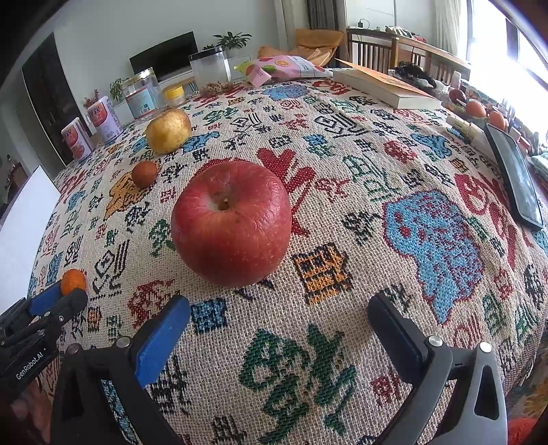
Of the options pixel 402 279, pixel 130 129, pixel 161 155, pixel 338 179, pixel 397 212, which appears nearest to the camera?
pixel 402 279

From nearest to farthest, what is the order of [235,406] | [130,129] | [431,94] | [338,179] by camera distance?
[235,406], [338,179], [130,129], [431,94]

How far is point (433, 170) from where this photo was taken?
167 millimetres

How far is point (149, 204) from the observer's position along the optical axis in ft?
0.61

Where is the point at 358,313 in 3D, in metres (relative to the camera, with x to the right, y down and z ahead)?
(0.046, 0.044, 0.107)

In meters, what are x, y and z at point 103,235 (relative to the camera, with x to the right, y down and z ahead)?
(-0.189, 0.000, 0.172)

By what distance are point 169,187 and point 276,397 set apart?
207 millimetres

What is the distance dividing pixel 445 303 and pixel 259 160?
0.658 feet

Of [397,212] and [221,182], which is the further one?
[397,212]

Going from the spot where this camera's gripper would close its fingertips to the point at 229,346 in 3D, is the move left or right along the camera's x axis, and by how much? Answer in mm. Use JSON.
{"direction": "left", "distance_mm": 28}

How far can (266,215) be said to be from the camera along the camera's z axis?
94mm

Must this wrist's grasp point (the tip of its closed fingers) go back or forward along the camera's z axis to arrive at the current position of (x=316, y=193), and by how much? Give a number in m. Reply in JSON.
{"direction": "forward", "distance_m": 0.035}

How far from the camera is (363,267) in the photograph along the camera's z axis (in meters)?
0.12

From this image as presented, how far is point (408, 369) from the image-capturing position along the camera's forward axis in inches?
2.28

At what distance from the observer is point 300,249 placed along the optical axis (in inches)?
5.43

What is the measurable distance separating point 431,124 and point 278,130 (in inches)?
9.72

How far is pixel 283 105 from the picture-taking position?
284 mm

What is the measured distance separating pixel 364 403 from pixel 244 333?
0.08 metres

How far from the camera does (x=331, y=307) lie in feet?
0.37

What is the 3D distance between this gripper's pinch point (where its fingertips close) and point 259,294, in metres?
0.01

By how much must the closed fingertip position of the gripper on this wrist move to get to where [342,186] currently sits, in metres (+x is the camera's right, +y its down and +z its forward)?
(0.053, -0.077, 0.037)

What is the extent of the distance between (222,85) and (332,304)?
1.594 feet

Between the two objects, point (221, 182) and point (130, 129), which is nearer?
point (221, 182)

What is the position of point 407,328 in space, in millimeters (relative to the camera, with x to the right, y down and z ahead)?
(54, 39, 69)

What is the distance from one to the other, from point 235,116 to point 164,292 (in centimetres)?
26.4

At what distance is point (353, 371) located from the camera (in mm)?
89
